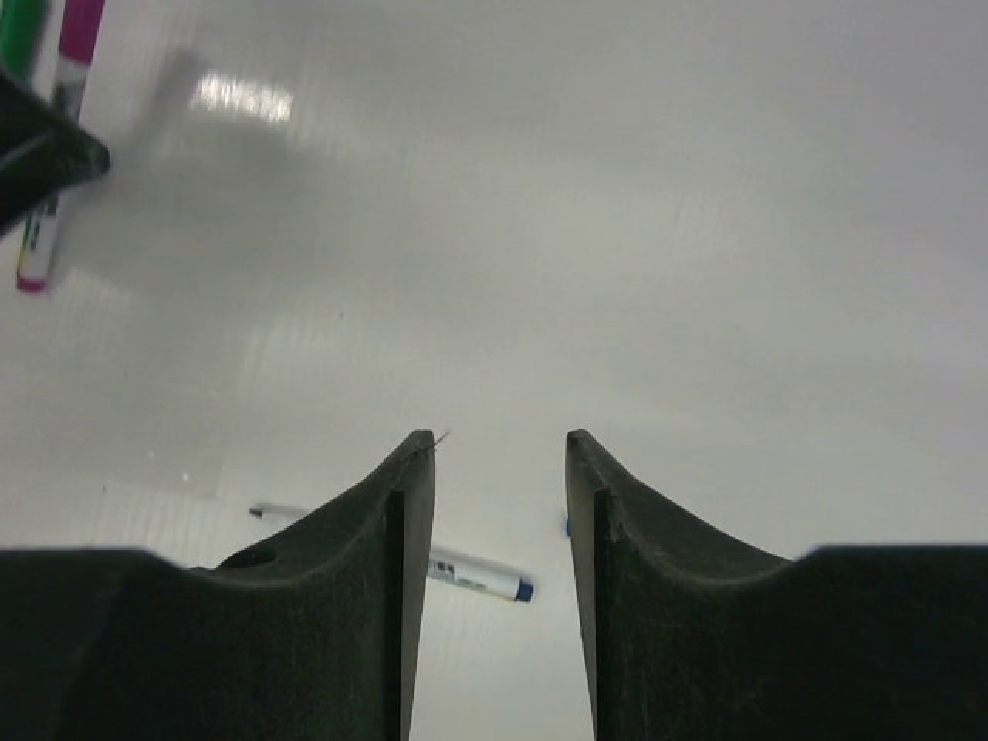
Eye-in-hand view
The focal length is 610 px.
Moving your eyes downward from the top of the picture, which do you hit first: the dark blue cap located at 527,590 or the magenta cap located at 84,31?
the magenta cap

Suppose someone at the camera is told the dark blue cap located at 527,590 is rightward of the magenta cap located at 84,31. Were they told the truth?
yes

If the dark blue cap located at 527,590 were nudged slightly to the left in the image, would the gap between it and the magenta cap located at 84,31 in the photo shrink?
yes

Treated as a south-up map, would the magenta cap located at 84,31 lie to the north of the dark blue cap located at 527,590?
no

